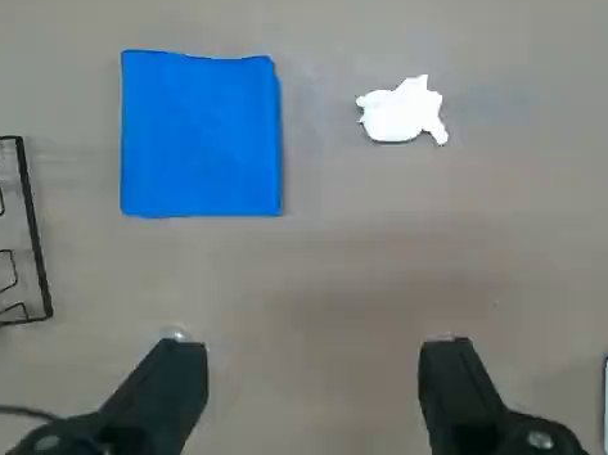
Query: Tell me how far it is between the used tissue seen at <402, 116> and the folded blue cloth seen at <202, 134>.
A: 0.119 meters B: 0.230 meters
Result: B
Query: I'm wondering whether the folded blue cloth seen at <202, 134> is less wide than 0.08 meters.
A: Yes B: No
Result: B
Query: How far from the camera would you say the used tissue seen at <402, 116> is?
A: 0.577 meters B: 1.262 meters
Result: A
